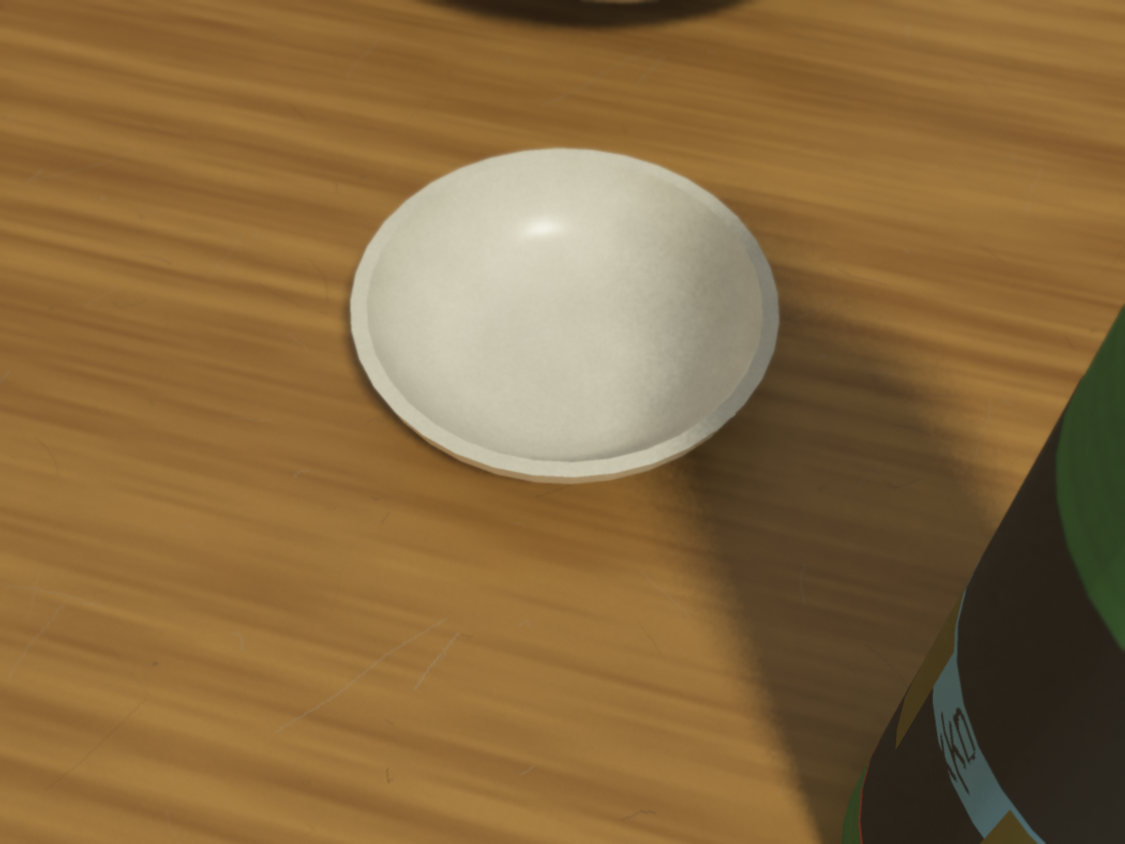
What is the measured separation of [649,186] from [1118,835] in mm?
169

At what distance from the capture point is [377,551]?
0.768ft

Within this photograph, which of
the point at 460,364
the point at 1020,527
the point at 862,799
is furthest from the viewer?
the point at 460,364

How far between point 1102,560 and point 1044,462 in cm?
1.8

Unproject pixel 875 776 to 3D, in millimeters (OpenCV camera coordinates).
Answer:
(44, 50, 185)

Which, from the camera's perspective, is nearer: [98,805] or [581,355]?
[98,805]

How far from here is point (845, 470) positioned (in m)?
0.245

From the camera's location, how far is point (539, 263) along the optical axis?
268mm

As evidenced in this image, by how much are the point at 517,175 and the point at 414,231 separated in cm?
2.5

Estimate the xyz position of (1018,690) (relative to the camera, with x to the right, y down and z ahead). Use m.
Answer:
(0.045, 0.026, 0.129)

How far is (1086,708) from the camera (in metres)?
0.118

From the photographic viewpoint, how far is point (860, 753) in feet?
0.700

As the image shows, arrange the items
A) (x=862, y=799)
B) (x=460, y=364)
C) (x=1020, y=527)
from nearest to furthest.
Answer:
1. (x=1020, y=527)
2. (x=862, y=799)
3. (x=460, y=364)

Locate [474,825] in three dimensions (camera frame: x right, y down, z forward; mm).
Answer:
(-14, 64, 206)

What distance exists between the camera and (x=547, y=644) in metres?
0.224

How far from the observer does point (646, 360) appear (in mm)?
255

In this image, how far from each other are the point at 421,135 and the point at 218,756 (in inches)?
5.83

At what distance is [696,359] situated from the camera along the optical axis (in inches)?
9.98

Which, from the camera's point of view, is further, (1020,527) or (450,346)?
(450,346)

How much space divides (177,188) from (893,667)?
18.0cm

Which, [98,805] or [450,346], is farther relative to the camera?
[450,346]

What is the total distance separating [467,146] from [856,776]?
16.1 centimetres

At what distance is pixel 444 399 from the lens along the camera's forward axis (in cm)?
24.7
